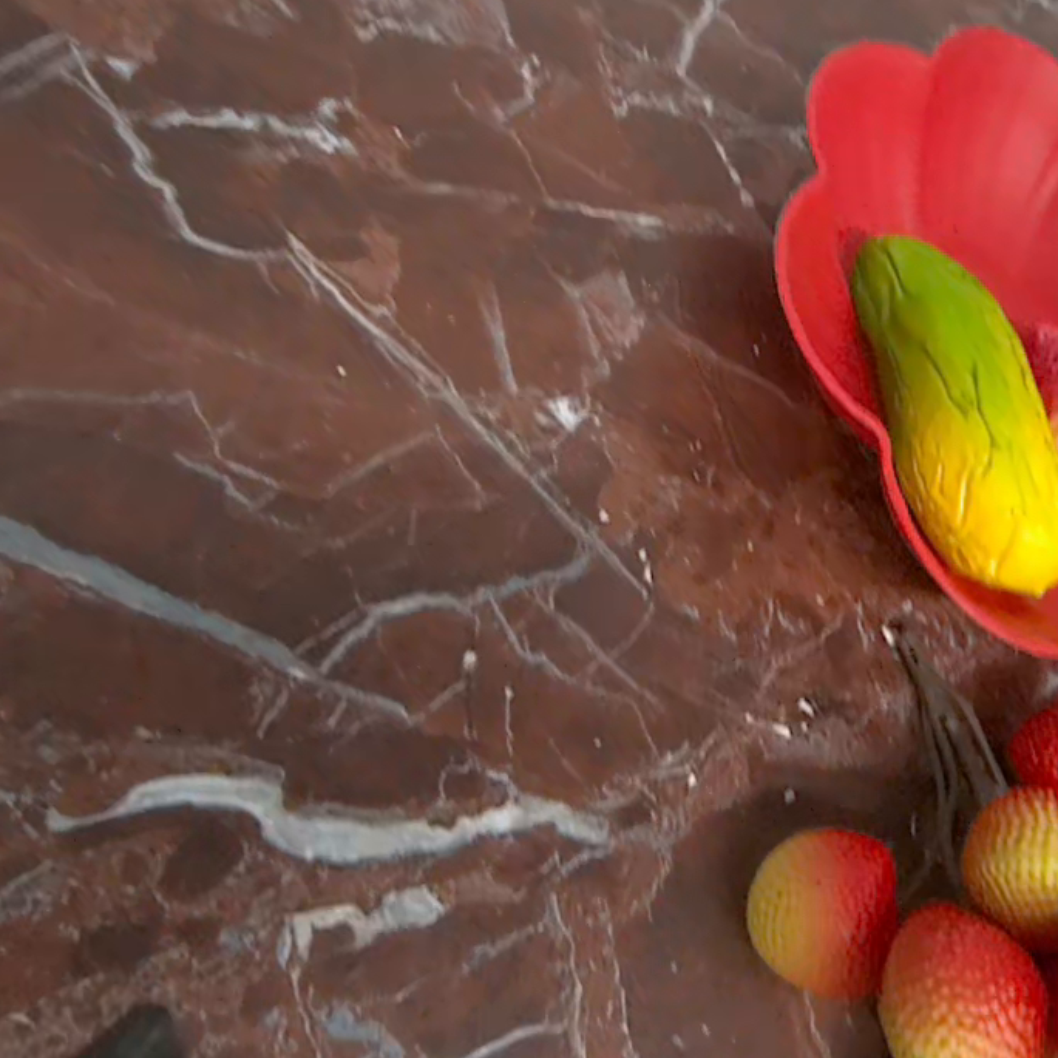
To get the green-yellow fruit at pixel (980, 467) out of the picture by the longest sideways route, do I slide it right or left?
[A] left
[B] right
[A]
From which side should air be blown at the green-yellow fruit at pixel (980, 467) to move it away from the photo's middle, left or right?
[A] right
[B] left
[B]
